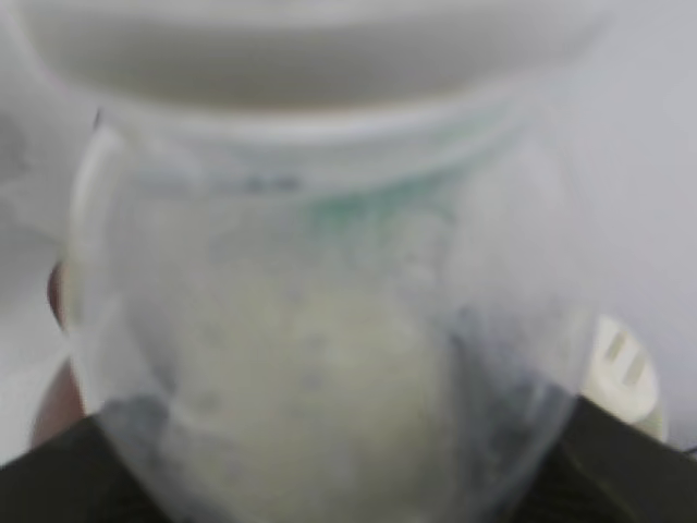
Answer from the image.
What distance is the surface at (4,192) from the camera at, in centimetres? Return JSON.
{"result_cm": 25.2}
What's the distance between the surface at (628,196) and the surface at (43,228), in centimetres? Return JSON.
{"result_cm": 30.4}
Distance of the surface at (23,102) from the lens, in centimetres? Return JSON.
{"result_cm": 28.1}
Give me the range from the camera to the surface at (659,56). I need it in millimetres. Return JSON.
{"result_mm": 274}
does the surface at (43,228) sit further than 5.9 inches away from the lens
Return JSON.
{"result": true}
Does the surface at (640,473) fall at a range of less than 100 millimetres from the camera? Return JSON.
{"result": true}
